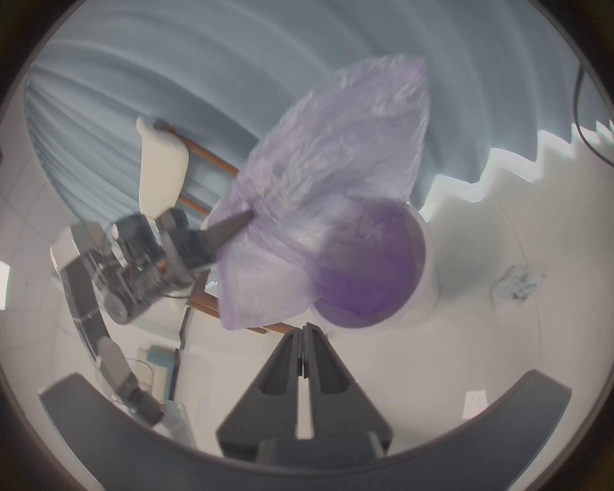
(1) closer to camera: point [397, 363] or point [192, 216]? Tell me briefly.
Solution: Point [397, 363], by the look of it.
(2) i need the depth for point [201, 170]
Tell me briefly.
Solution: Maybe 52.3 cm.
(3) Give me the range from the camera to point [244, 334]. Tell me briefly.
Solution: Roughly 84.9 cm.
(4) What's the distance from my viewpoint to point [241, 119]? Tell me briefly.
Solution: Roughly 30.5 cm.
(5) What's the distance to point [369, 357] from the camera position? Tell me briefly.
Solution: About 35.9 cm.
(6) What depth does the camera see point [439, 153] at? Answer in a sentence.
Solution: The camera is 31.0 cm from point [439, 153].
